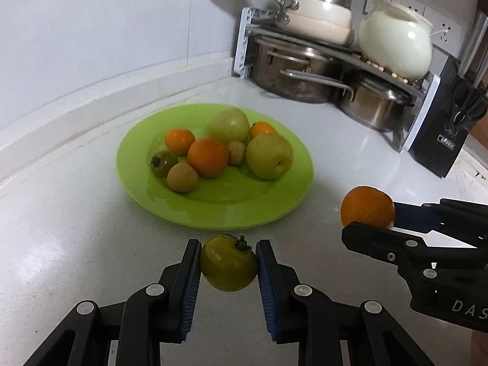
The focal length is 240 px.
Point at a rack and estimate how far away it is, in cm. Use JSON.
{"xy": [331, 53], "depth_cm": 33.9}
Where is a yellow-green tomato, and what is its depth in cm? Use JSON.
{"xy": [228, 268], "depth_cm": 10.1}
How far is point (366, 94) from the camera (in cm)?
37.4
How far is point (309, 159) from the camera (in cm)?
26.1
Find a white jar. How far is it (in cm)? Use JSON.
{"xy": [396, 41], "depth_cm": 25.4}
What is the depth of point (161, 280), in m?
0.087
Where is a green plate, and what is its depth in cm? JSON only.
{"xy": [285, 195], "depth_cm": 22.2}
